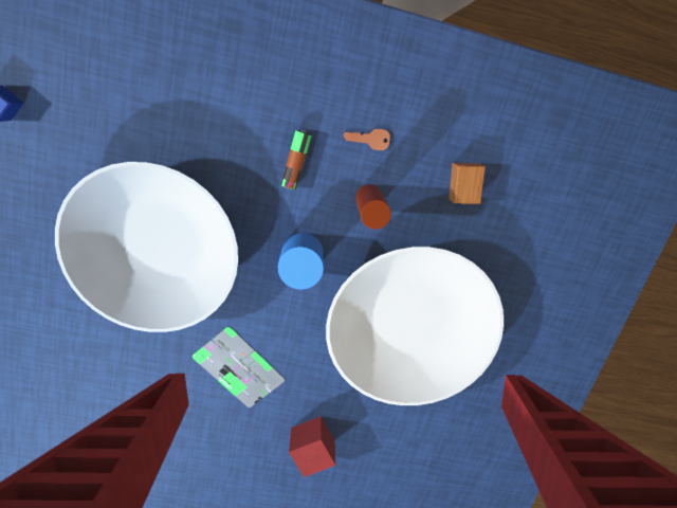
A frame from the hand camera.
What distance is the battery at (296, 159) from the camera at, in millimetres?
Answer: 402mm.
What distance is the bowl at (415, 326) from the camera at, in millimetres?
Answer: 471mm.
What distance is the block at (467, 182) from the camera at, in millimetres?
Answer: 406mm.
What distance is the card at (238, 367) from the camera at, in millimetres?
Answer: 485mm.
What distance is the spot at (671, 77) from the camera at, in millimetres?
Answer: 1156mm.
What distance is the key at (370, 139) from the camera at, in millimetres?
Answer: 408mm.
